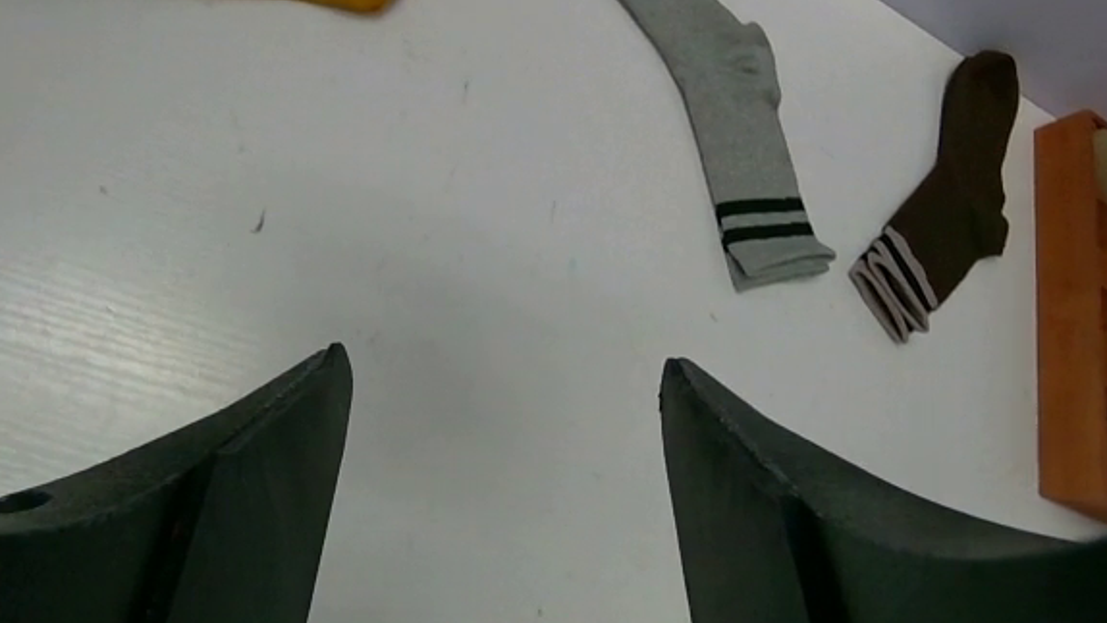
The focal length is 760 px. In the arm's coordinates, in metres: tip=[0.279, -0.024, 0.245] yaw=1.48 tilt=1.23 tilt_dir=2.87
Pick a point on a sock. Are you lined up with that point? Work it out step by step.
Sock: pixel (720, 56)
Spot straight below the gripper: (296, 452)
Offset right in the picture ≈ 0.257 m
Offset up in the picture ≈ 0.283 m
Picture right, in the arm's axes = (cos(yaw), sin(yaw)) = (cos(1.48), sin(1.48)) = (0.091, 0.996)
Picture up, in the arm's axes = (-sin(yaw), cos(yaw)) = (-0.996, 0.091)
Move = offset right × picture right + offset up × picture up = 0.257 × (0.091, 0.996) + 0.283 × (-0.996, 0.091) = (-0.258, 0.282) m
New position = tip + move = (0.279, -0.024) + (-0.258, 0.282) = (0.021, 0.258) m
Distance to move = √((-0.258)² + 0.282²) = 0.382 m
Lined up (within 0.02 m)? 0.382 ≥ 0.02, so no
